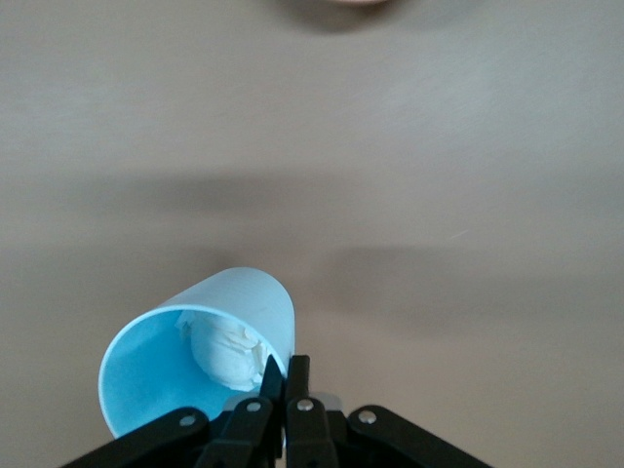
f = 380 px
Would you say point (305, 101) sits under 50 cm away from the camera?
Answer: yes
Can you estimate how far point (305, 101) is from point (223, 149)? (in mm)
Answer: Measured point to point, point (223, 149) and point (305, 101) are 72 mm apart.
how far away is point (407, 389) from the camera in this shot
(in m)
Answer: Point (407, 389) has a depth from the camera of 0.330 m.
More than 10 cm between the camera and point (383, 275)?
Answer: yes
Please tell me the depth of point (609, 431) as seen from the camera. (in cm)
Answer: In camera coordinates, point (609, 431) has a depth of 32.8 cm.
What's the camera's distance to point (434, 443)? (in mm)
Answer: Point (434, 443) lies at roughly 96 mm from the camera.
